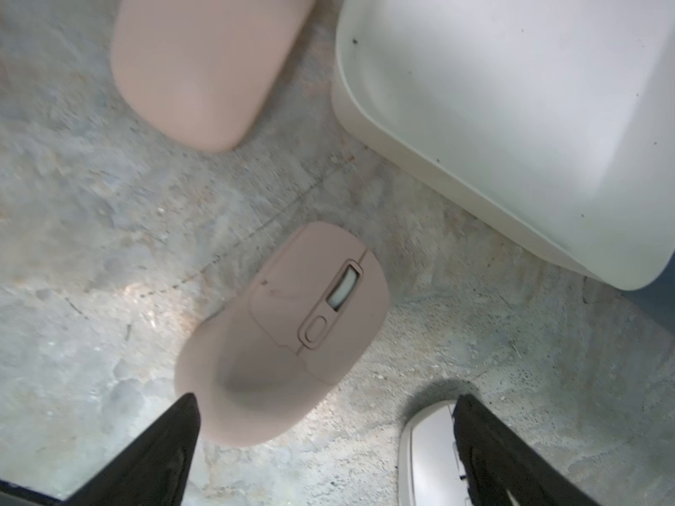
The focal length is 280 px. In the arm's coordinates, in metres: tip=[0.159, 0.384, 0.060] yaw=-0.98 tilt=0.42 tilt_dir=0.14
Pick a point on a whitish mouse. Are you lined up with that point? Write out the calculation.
Whitish mouse: pixel (428, 455)
Where the gripper would land: (303, 345)
Error right in the image ≈ 0.063 m
Error up in the image ≈ -0.053 m
Image right, in the arm's axes = (cos(yaw), sin(yaw)) = (cos(-0.98), sin(-0.98)) = (0.557, -0.830)
Image up, in the arm's axes = (-sin(yaw), cos(yaw)) = (0.830, 0.557)
Move = error right × image right + error up × image up = 0.063 × (0.557, -0.830) + (-0.053) × (0.830, 0.557) = (-0.009, -0.082) m
Target = tip + move = (0.159, 0.384) + (-0.009, -0.082) = (0.150, 0.302) m
Distance to move = √((-0.009)² + (-0.082)²) = 0.082 m
Lined up (within 0.02 m)? 0.082 ≥ 0.02, so no
